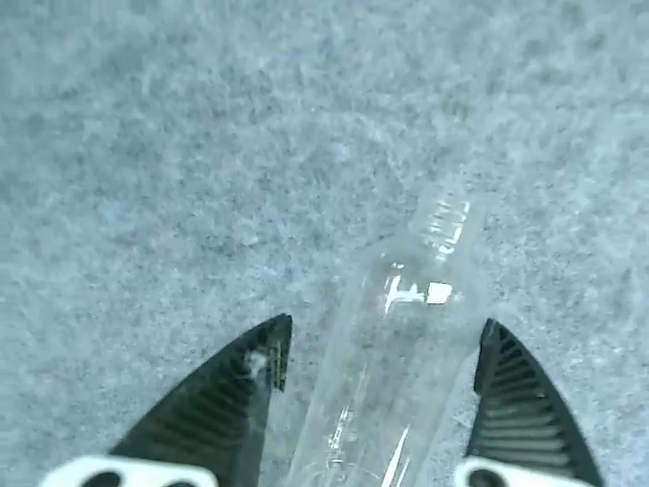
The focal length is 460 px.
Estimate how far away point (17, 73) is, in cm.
13.2
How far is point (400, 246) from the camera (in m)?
0.148
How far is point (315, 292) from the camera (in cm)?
15.2
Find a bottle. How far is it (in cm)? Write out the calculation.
Pixel: (411, 319)
Endpoints: (333, 329), (460, 367)
Span in the image = sqrt((460 - 333)**2 + (367 - 329)**2) = 133 px
Real span ~ 4.7 cm
Depth = focal length * real span / span in the image = 460 * 4.7 / 133 = 16.3 cm
